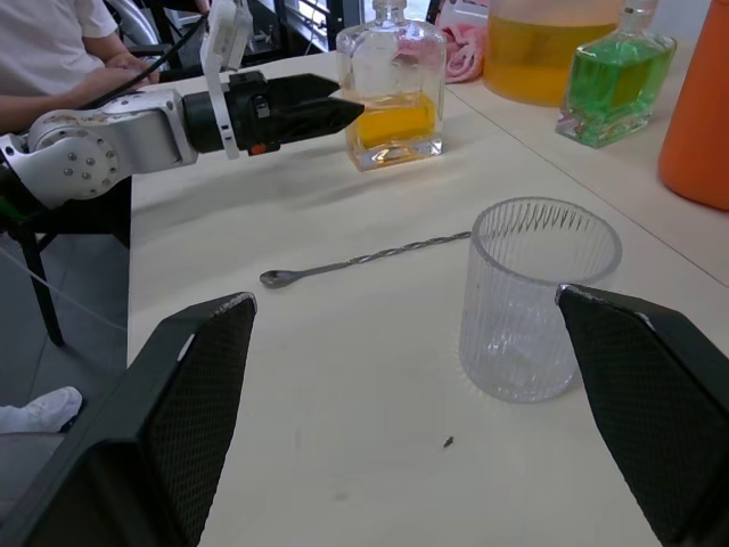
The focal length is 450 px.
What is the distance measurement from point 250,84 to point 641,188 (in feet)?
1.150

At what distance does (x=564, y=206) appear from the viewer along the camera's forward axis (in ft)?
0.756

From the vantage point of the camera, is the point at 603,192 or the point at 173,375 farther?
the point at 603,192

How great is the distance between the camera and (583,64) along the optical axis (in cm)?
42.4

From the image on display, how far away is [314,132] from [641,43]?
320mm

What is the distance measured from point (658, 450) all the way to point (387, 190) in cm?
36.3

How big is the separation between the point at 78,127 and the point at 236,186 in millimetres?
139

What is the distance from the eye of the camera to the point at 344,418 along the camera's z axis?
0.808ft

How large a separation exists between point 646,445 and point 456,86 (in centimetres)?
58.7

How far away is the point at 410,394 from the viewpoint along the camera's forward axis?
25.8 cm

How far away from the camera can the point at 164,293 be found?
32.8 centimetres

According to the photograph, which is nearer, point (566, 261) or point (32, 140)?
point (566, 261)

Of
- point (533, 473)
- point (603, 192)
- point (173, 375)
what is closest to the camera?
point (173, 375)

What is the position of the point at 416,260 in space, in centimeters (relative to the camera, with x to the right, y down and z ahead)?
(3.9, -0.6, 34.3)

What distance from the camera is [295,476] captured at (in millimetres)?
223

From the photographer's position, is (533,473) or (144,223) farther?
(144,223)

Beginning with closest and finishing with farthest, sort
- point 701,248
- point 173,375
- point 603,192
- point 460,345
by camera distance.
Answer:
point 173,375
point 460,345
point 701,248
point 603,192

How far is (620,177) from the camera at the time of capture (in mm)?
414

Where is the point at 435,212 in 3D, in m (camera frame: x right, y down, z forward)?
(0.061, -0.048, 0.388)

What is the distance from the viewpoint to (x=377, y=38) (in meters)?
0.389

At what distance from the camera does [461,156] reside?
0.459 metres

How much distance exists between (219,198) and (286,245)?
0.339ft

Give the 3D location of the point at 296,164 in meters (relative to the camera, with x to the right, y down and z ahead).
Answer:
(-0.070, -0.106, 0.459)
